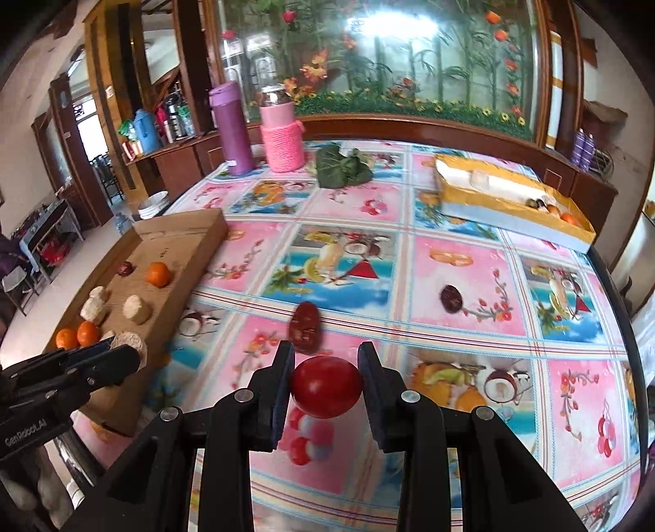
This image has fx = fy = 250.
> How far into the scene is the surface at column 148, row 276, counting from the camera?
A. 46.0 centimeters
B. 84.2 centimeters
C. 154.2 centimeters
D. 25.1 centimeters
D.
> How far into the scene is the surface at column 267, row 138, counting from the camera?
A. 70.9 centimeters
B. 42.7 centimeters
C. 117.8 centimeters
B.
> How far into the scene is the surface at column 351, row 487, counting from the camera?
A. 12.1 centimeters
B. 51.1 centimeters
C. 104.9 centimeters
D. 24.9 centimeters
A.
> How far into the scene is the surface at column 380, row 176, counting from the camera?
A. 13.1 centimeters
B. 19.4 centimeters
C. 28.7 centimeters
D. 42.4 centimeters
D.
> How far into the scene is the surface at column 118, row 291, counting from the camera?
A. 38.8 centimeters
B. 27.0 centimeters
B.
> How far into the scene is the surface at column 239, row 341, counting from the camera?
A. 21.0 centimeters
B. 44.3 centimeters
A.
